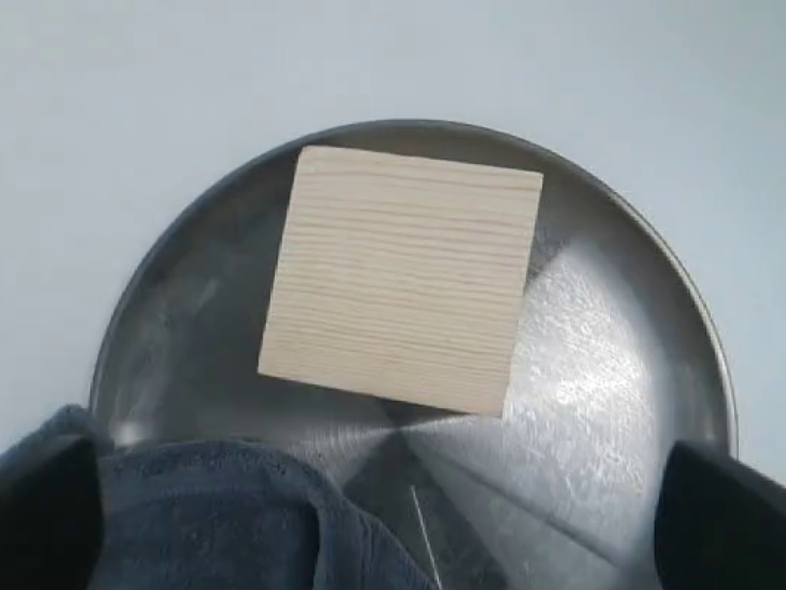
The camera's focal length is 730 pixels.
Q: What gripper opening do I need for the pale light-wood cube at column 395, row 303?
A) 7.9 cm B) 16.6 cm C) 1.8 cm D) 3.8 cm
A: A
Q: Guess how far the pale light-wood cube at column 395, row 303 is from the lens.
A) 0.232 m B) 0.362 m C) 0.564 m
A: A
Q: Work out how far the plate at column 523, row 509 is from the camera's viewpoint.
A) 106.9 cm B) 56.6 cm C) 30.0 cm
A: C
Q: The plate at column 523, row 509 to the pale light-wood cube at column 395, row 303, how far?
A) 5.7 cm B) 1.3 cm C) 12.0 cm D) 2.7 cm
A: C
